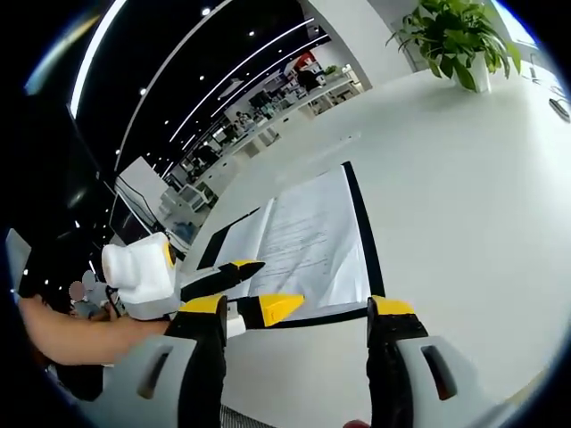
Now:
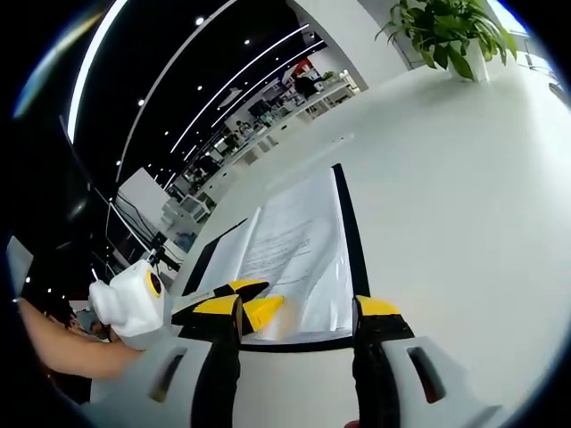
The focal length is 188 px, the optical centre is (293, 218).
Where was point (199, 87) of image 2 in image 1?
[201, 77]
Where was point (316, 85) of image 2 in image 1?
[318, 78]
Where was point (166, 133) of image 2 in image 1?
[166, 122]
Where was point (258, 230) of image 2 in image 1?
[273, 219]
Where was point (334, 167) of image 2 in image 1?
[344, 164]
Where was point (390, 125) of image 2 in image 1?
[395, 128]
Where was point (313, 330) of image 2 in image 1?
[336, 303]
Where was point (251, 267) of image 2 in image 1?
[268, 251]
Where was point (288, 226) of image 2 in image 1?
[304, 217]
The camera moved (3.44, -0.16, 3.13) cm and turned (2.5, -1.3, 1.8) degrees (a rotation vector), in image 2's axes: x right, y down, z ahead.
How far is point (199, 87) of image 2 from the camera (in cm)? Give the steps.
In image 1: (201, 77)
Lens distortion: too large to triangulate
Estimated depth ≈ 309.5 cm
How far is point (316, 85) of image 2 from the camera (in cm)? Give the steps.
In image 1: (318, 78)
Lens distortion: too large to triangulate
Estimated depth ≈ 380.0 cm
